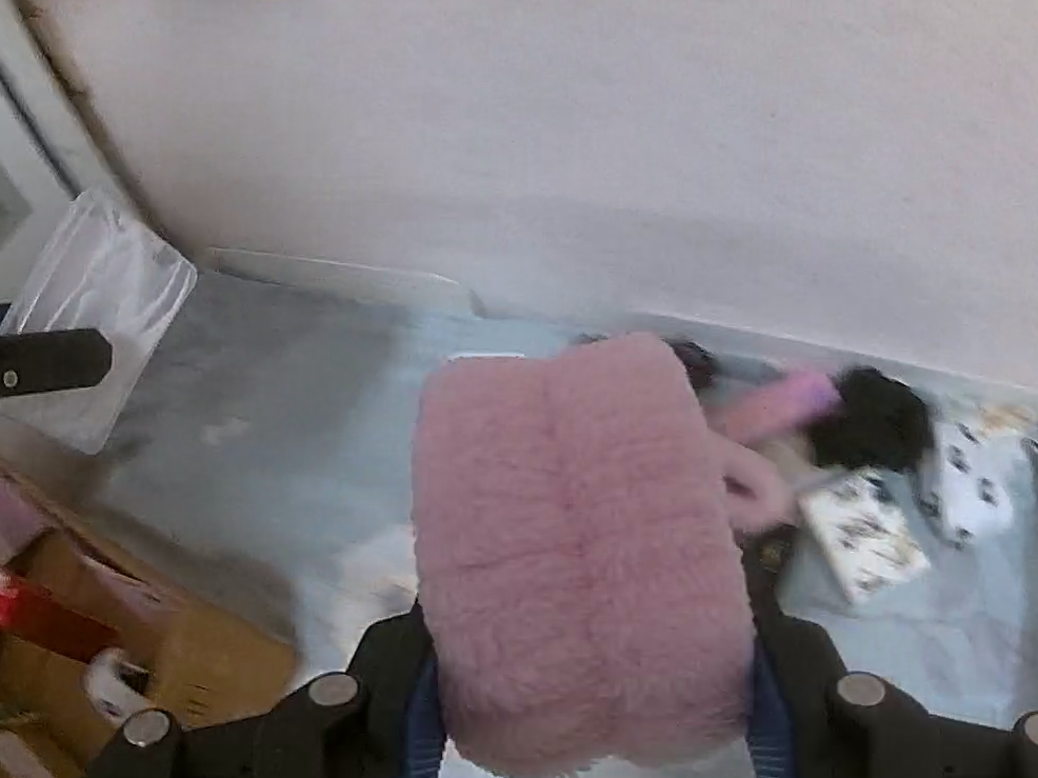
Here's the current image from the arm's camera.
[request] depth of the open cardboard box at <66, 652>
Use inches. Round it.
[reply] It's about 11 in away.
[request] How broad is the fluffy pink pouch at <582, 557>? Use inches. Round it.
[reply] Somewhere near 2 in.
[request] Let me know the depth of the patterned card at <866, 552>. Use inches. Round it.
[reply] Close to 11 in.
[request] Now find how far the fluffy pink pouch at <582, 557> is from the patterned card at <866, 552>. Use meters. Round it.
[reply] About 0.24 m.
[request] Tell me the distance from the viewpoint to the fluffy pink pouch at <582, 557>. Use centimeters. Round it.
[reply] It's roughly 10 cm from the lens.
